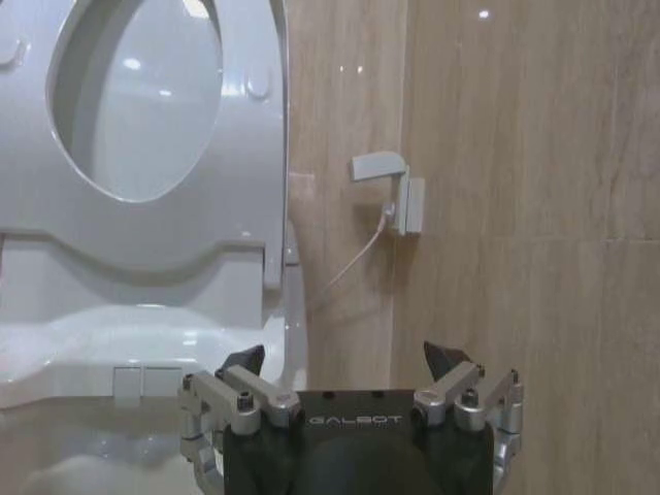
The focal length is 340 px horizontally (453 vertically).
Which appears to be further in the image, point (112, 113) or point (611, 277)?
point (112, 113)

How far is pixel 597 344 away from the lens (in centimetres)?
31.7

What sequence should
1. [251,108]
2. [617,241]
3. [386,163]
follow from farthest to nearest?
[386,163]
[251,108]
[617,241]

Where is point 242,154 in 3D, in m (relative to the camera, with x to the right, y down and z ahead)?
(-0.114, -0.094, 0.421)

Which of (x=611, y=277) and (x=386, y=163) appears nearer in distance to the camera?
(x=611, y=277)

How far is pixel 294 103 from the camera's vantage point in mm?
779

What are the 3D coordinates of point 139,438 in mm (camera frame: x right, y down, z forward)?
(-255, 184, 434)

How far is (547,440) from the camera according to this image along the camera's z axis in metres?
0.370

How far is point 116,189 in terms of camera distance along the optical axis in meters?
0.465

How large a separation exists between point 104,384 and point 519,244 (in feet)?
1.755

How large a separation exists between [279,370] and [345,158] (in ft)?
1.600

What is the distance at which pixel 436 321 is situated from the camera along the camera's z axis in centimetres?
64.1

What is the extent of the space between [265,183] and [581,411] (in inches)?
15.70

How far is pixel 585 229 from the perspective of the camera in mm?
335

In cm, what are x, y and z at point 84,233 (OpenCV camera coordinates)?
(-31.1, -1.8, 41.1)

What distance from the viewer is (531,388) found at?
1.299 ft

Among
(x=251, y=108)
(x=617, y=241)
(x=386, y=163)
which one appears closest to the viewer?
(x=617, y=241)

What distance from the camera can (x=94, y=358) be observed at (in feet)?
1.323

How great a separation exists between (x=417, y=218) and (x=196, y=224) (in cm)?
45.8

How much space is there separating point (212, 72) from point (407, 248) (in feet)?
1.613

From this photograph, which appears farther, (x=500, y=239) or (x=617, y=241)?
(x=500, y=239)

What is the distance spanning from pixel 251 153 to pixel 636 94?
0.397 m

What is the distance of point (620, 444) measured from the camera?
11.53 inches
